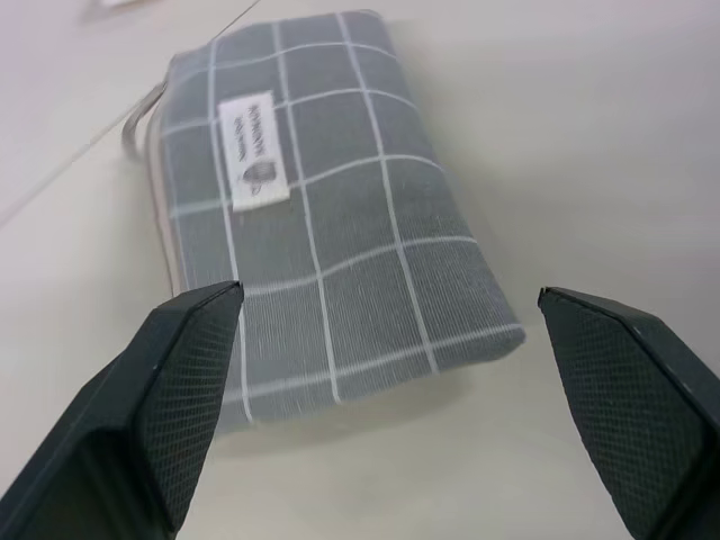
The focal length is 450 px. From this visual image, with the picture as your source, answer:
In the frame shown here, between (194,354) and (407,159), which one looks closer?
(194,354)

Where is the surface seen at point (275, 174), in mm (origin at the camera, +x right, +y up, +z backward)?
(-35, 41, -189)

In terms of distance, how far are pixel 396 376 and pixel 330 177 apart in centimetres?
8.7

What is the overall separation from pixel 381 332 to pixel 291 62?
0.143m

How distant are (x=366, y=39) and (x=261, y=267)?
0.132 metres

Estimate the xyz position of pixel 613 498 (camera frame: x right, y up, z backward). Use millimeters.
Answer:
(45, -39, -75)

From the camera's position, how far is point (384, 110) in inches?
7.71

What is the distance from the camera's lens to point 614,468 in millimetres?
74

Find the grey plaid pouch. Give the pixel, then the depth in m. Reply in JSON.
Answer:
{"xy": [327, 225], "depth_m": 0.176}

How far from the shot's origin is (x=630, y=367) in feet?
0.230

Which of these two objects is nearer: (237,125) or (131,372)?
(131,372)

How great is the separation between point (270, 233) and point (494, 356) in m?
0.098

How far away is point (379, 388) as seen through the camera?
14.3cm

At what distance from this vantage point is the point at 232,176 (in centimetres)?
19.2

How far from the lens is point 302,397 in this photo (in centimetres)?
14.8

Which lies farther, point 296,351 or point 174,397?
point 296,351

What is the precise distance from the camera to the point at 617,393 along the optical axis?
74 millimetres

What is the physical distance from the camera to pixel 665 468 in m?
0.063
